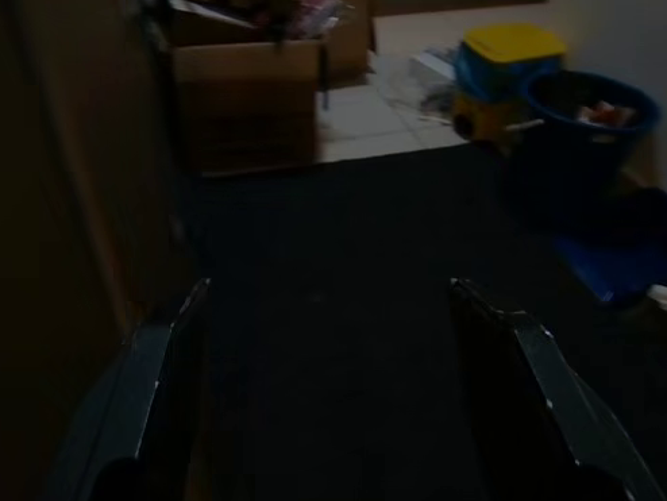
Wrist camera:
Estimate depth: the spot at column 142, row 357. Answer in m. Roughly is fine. 0.08m.
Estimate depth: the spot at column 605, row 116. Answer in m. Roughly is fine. 1.18m.
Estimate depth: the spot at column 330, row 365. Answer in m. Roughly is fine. 0.97m.
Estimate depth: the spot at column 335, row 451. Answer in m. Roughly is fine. 0.89m.
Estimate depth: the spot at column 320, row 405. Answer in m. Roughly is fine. 0.93m.
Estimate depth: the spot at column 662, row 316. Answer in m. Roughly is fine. 1.06m.
